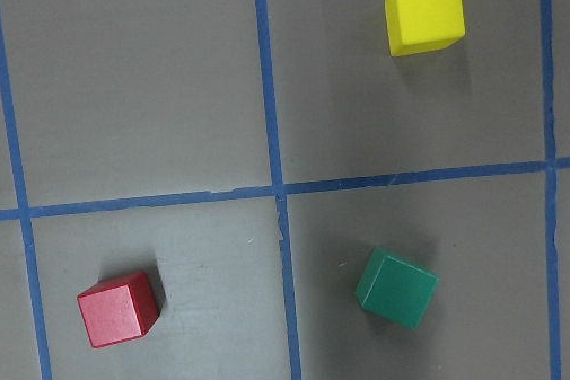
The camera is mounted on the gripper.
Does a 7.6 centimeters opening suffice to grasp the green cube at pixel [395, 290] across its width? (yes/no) yes
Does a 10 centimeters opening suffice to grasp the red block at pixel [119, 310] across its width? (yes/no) yes
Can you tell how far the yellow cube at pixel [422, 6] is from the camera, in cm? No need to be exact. 41 centimeters
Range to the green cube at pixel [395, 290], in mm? 433 millimeters
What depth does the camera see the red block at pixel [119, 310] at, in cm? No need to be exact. 45 centimeters
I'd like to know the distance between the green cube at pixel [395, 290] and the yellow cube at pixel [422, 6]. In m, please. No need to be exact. 0.23 meters
